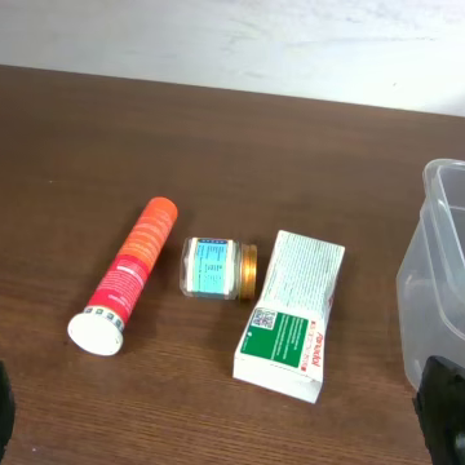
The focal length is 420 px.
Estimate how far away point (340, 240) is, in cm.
36.5
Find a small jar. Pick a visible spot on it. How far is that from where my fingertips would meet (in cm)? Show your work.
Where the fingertips would meet: pixel (215, 381), depth ≈ 9.5 cm
Small jar: pixel (216, 258), depth ≈ 28.4 cm
Ahead = object depth - fingertip depth = 28.4 - 9.5 = 18.9 cm
Right of the fingertips ≈ -0.1 cm
Down from the fingertips ≈ -1.6 cm
Straight-line distance = √(ahead² + right² + down²) = √(18.9² + (-0.1)² + (-1.6)²) = 19.0 cm
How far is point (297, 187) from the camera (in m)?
0.423
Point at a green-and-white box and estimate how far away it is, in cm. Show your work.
Pixel: (279, 353)
Edge pixels: (255, 305), (325, 324)
Apparent size = √((325 - 255)² + (324 - 305)²) = 73 px
Actual size ≈ 4.4 cm
Distance = focal length × actual size / apparent size = 420 × 4.4 / 73 = 25.3 cm
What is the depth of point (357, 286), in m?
0.326
